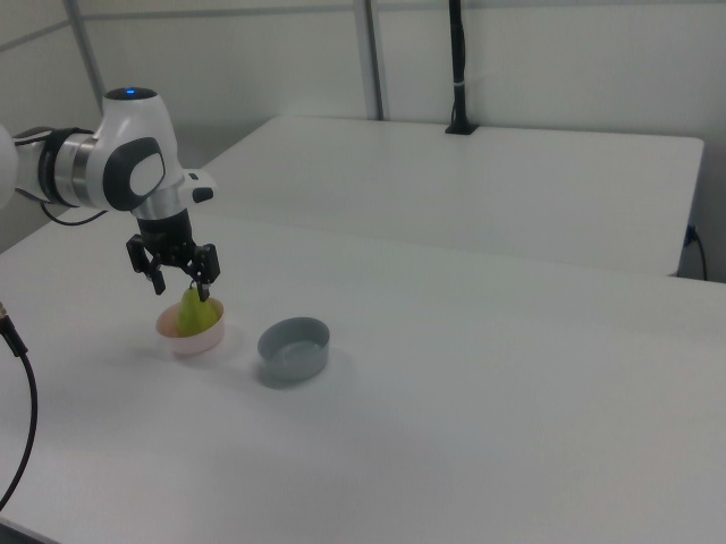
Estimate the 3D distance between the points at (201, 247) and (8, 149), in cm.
40.7
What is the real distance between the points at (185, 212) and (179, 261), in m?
0.081
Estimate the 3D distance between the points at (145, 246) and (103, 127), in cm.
24.3
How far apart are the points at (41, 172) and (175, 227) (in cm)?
20.6
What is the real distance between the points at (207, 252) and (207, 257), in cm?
0.9
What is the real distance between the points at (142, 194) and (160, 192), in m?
0.078
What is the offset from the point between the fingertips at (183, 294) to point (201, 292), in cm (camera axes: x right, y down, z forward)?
3.7, -0.3, -3.0
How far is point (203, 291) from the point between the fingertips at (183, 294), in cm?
4.8
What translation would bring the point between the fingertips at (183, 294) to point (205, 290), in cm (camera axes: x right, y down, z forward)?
4.4, -0.6, -2.9
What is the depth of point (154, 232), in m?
1.028
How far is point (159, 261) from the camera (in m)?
1.090
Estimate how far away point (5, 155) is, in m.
0.679
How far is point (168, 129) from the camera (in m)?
0.960
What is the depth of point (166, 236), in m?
1.032
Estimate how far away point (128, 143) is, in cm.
89.0
